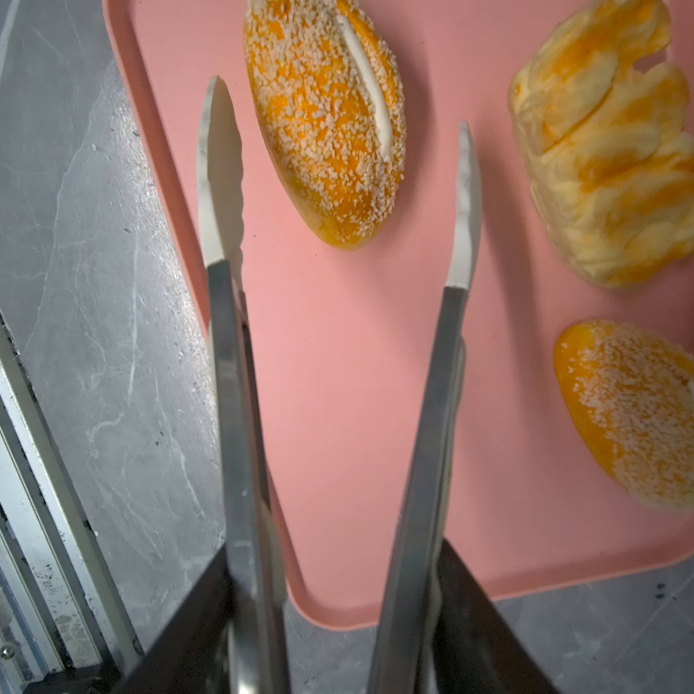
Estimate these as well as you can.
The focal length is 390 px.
Q1. Which answer, left or right, is the mistaken side of the gripper where the pastry at (611, 161) sits in the camera view? Return JSON.
A1. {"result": "left"}

Q2. Which way should the gripper drift, right or left, to bump into the pastry at (611, 161)? Return JSON.
A2. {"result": "right"}

